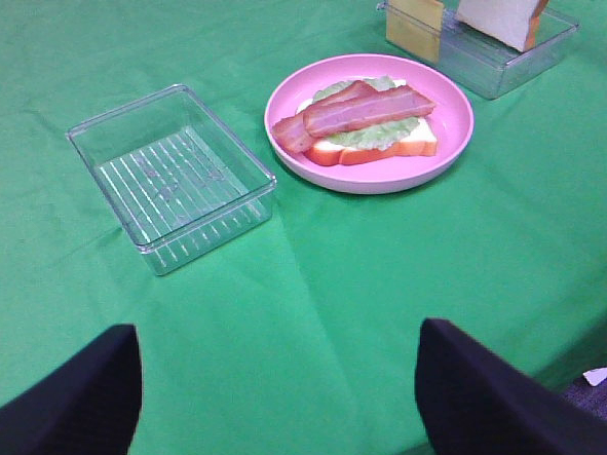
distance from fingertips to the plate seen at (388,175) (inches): 15.9
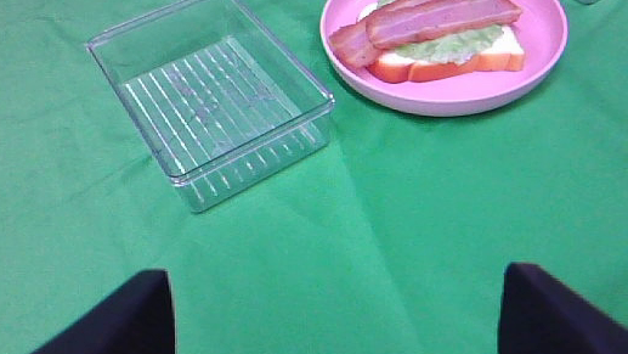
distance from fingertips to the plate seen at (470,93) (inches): 15.9
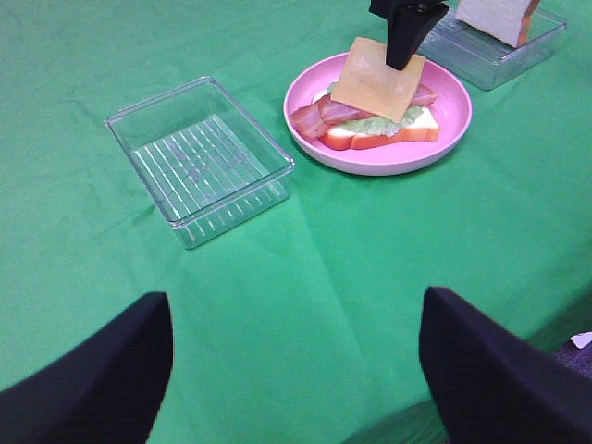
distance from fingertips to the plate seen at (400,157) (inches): 15.9
